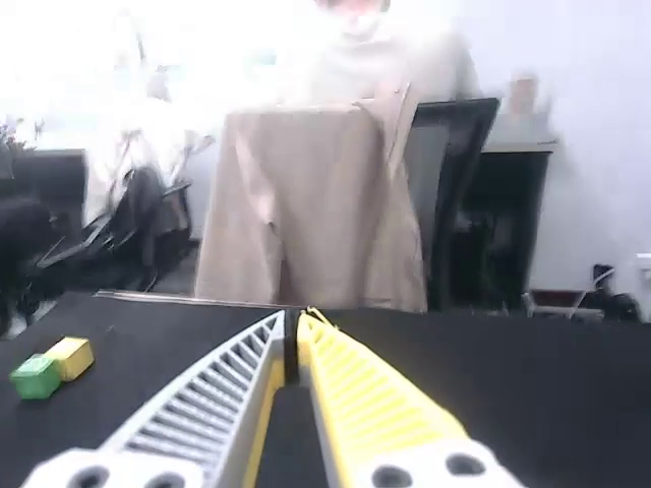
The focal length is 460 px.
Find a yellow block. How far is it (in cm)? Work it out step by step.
Pixel: (69, 356)
Edge pixels: (62, 340), (84, 373)
Span in the image = √((84 − 62)² + (373 − 340)²) = 40 px
Actual span ≈ 4.4 cm
Depth = focal length × actual span / span in the image = 460 × 4.4 / 40 = 50.6 cm
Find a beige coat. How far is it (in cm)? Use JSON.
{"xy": [304, 203], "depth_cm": 73.4}
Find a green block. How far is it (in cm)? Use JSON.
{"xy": [36, 377], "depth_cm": 46.3}
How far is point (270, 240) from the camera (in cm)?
74.1
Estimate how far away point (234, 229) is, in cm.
77.4
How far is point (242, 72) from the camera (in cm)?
135.7
